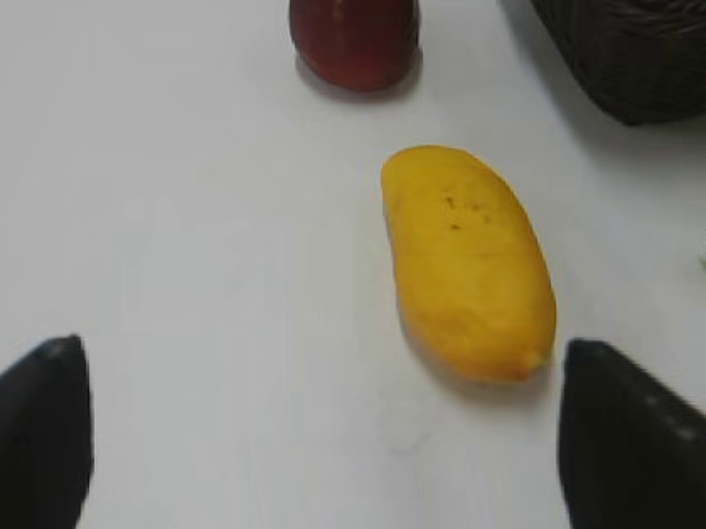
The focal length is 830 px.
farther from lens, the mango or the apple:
apple
